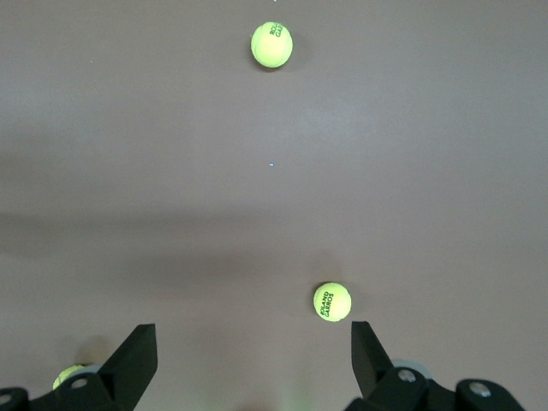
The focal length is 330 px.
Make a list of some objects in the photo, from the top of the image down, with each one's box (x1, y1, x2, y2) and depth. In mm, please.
1. yellow tennis ball: [251, 22, 293, 68], 524 mm
2. yellow tennis ball: [313, 283, 351, 322], 583 mm

